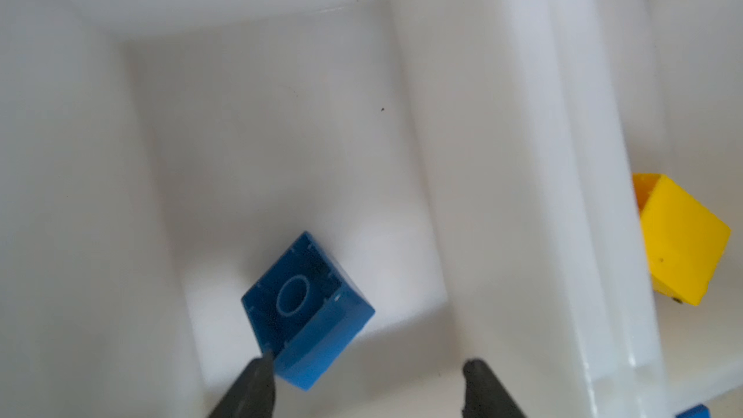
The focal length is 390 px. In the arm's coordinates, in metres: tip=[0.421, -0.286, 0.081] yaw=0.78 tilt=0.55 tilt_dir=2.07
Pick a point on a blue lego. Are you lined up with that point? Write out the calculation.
Blue lego: pixel (309, 312)
Where the gripper would land: (349, 335)
Error right in the image ≈ -0.013 m
Error up in the image ≈ 0.006 m
Image right, in the arm's axes = (cos(yaw), sin(yaw)) = (cos(0.78), sin(0.78)) = (0.711, 0.703)
Image up, in the arm's axes = (-sin(yaw), cos(yaw)) = (-0.703, 0.711)
Move = error right * image right + error up * image up = -0.013 * (0.711, 0.703) + 0.006 * (-0.703, 0.711) = (-0.013, -0.005) m
Goal = tip + move = (0.421, -0.286) + (-0.013, -0.005) = (0.408, -0.291) m
Distance to move = sqrt((-0.013)^2 + (-0.005)^2) = 0.014 m
Lined up (within 0.02 m)? 0.014 < 0.02, so yes
